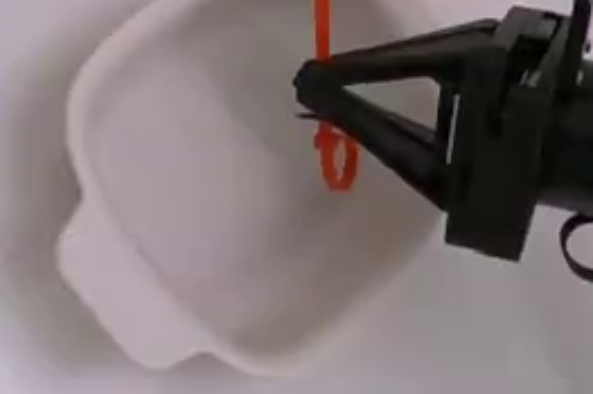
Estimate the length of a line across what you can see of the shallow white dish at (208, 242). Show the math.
Actual span ≈ 14.3 cm
Opposite edges: (139, 14), (303, 363)
Span in pixels = √((303 − 139)² + (363 − 14)²) = 386 px
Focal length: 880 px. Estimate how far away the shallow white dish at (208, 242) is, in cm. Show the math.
Distance from the camera = focal length × actual span / span in pixels = 880 × 14.3 / 386 = 32.6 cm
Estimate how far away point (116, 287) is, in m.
0.283
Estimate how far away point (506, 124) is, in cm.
29.6
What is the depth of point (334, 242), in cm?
40.2
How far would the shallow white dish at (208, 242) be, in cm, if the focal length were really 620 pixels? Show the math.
Distance from the camera = focal length × actual span / span in pixels = 620 × 14.3 / 386 = 23.0 cm
